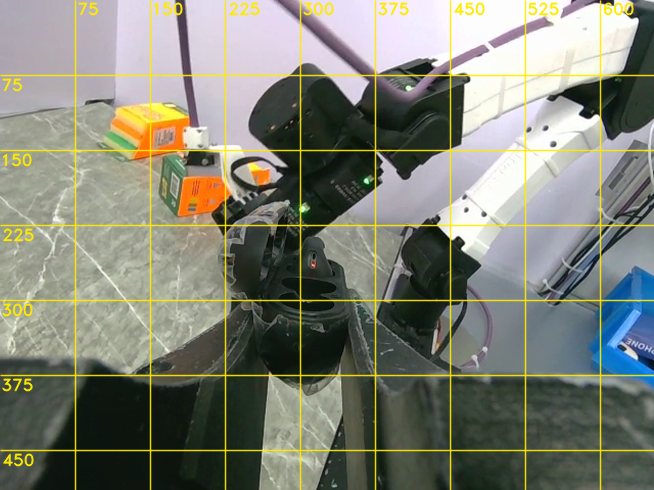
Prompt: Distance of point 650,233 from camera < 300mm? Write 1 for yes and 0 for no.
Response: 0

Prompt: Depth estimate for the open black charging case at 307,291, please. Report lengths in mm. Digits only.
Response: 126

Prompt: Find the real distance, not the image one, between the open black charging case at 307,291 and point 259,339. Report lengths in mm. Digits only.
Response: 26

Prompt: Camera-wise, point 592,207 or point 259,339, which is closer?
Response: point 259,339

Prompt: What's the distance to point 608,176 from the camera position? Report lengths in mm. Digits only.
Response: 678

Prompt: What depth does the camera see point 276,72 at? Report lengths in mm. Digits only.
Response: 759

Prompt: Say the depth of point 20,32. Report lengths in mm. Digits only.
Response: 670

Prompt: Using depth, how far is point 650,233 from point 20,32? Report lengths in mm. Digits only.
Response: 1147

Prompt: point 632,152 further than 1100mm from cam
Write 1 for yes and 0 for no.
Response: 0

